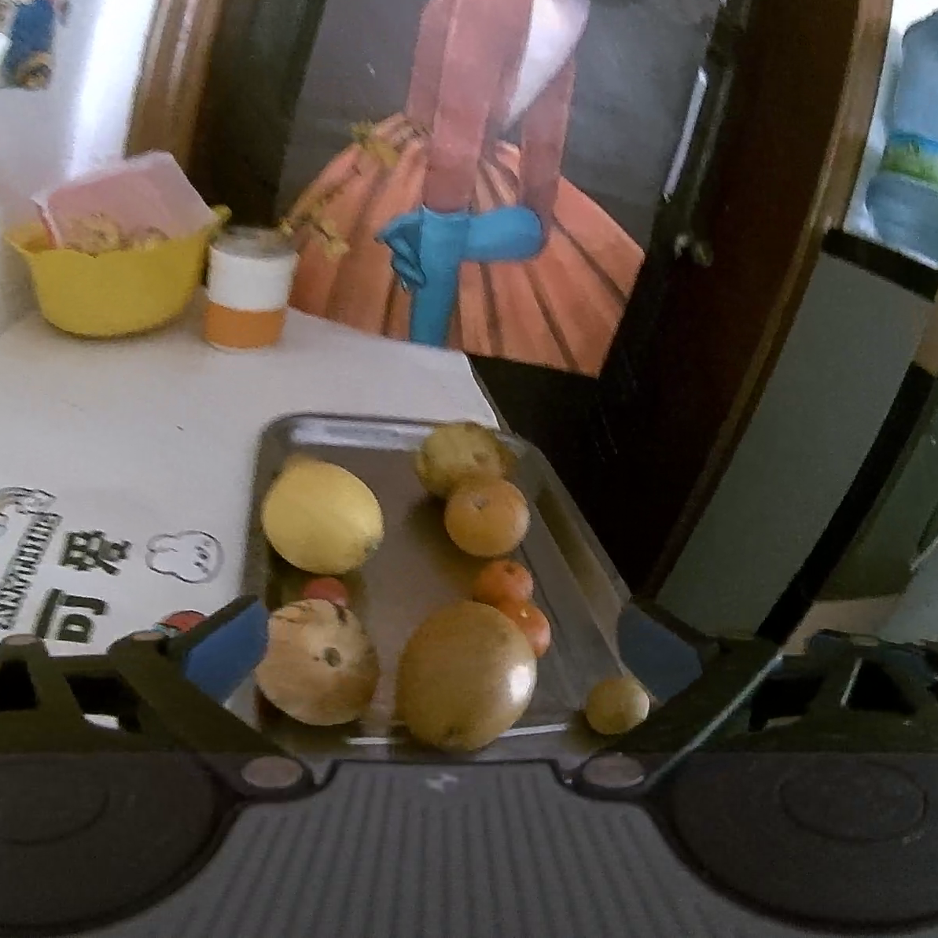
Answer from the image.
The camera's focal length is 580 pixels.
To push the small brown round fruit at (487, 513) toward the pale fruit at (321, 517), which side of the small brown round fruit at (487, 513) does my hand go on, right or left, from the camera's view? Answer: right
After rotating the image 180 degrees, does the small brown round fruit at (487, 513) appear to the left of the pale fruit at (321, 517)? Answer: yes
